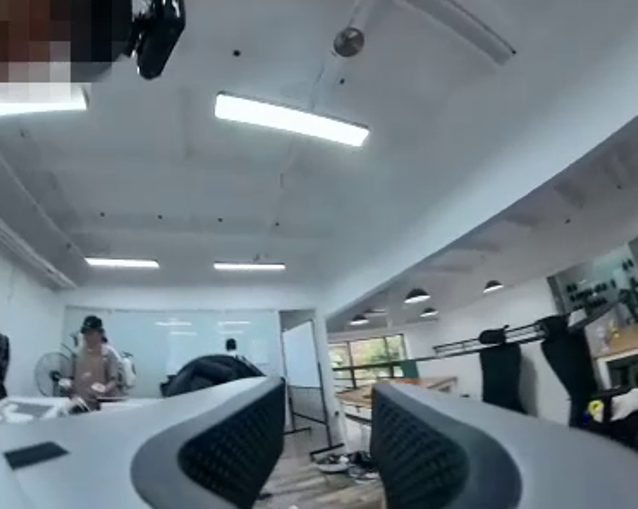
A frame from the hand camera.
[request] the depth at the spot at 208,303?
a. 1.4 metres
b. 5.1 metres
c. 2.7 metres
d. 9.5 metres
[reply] b.
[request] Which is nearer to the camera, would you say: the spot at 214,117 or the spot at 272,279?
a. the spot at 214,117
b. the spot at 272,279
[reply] a.
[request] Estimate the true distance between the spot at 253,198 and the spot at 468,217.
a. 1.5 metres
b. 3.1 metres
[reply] b.
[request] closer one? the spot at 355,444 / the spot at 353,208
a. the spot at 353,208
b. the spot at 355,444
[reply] b.
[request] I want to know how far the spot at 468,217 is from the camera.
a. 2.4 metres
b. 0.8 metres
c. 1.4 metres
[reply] a.
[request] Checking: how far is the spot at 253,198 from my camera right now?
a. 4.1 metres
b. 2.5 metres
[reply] a.
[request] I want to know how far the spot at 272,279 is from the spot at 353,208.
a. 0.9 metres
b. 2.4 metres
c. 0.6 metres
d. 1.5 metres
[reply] b.
